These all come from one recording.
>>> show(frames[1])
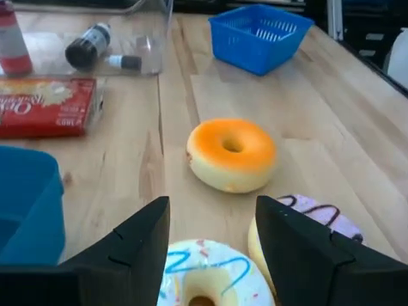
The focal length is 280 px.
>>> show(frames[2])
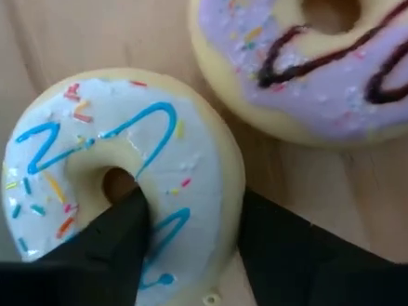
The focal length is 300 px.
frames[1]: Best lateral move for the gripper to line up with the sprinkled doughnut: right.
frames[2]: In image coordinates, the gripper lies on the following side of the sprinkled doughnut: right.
